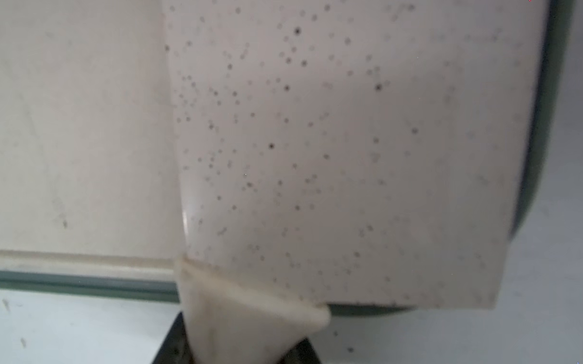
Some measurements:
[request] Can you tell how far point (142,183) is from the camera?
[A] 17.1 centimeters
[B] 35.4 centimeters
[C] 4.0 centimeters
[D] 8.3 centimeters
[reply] D
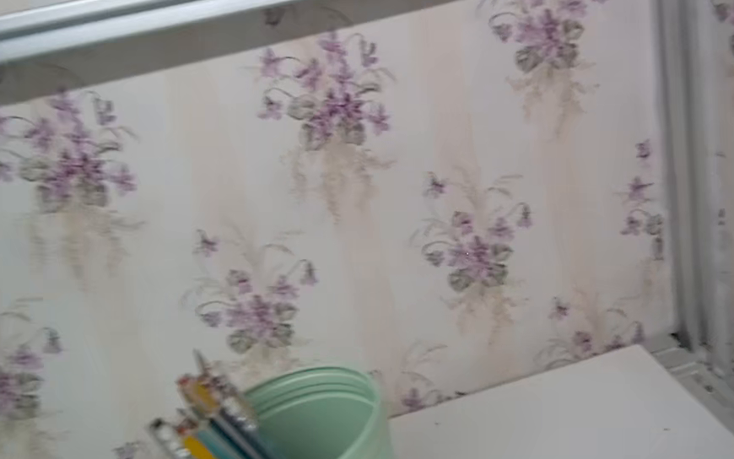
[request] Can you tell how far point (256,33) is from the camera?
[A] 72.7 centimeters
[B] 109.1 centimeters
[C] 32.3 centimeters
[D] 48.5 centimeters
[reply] D
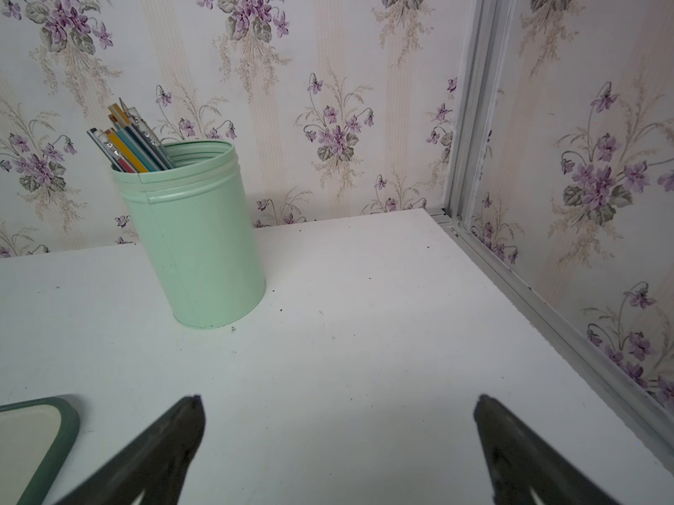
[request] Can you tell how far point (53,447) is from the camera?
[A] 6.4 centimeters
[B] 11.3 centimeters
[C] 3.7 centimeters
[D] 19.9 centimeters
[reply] D
